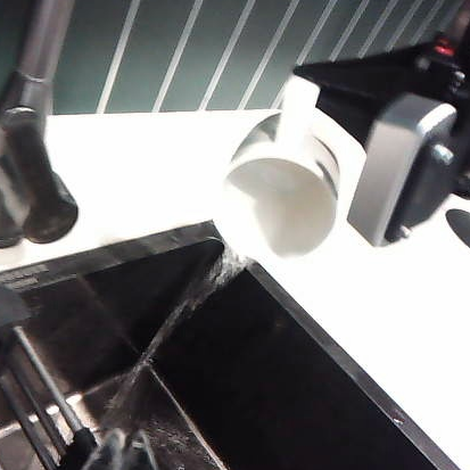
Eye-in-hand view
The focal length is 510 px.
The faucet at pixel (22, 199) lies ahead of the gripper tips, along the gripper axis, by 9.6 inches.
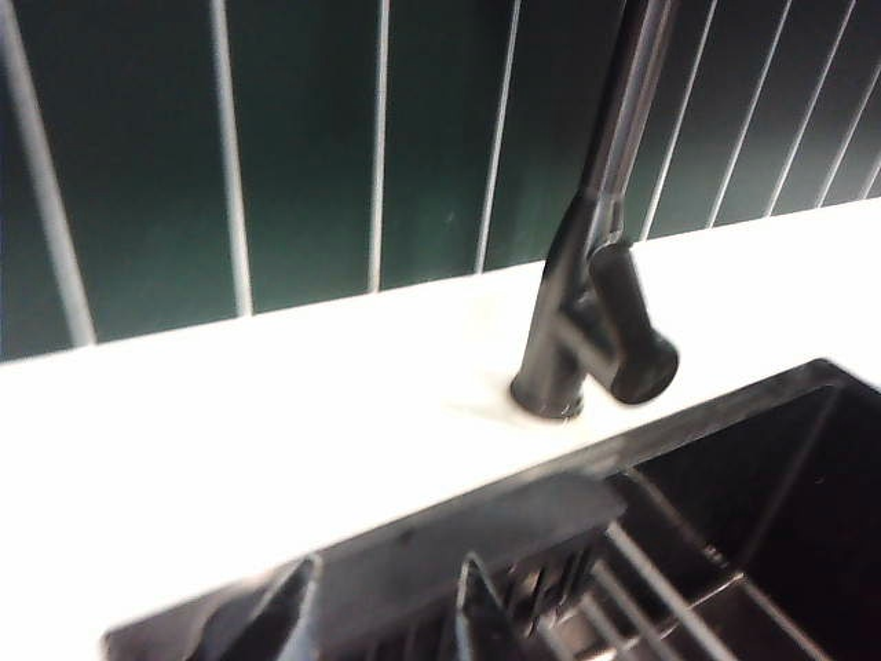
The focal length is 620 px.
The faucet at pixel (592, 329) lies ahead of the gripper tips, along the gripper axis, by 8.7 inches.
